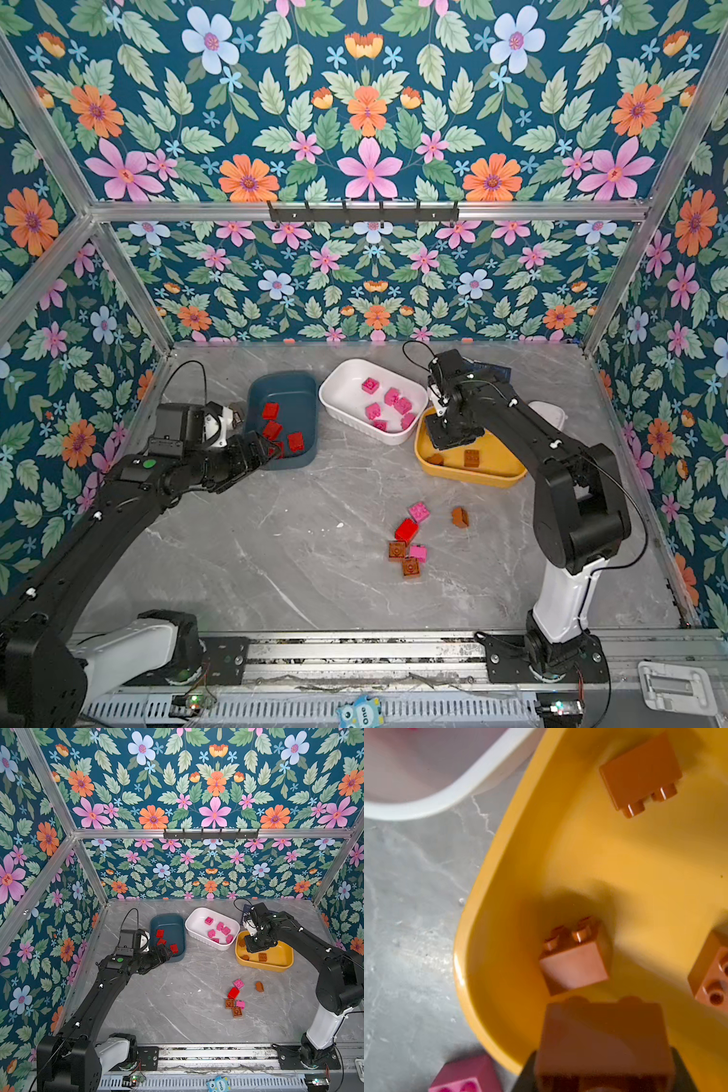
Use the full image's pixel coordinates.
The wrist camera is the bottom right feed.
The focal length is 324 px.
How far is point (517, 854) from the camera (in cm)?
13.3
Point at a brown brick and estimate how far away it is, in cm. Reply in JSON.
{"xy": [602, 1048], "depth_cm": 7.6}
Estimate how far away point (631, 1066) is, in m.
0.073
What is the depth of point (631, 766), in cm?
14.1
